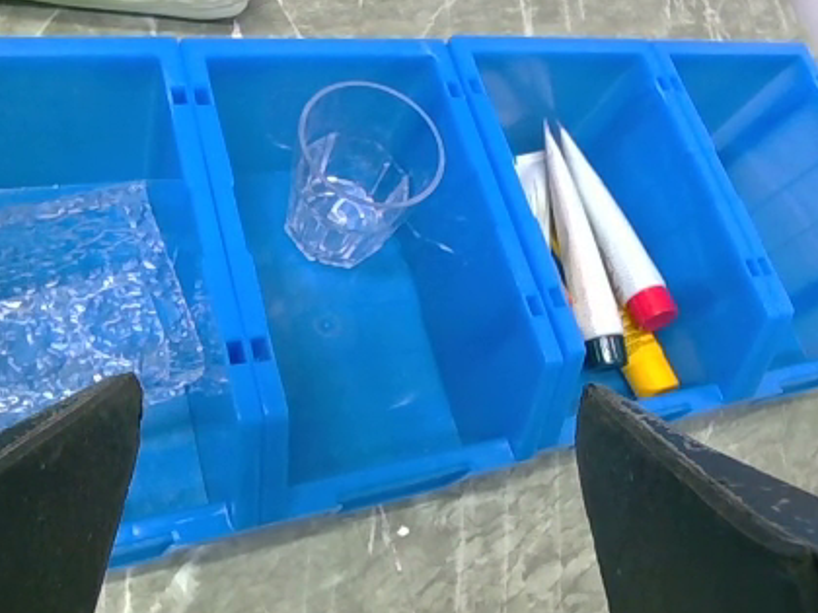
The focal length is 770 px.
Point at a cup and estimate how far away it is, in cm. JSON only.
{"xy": [371, 152], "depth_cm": 48.1}
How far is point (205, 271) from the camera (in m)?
0.335
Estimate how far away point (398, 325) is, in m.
0.480
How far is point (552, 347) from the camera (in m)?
0.376
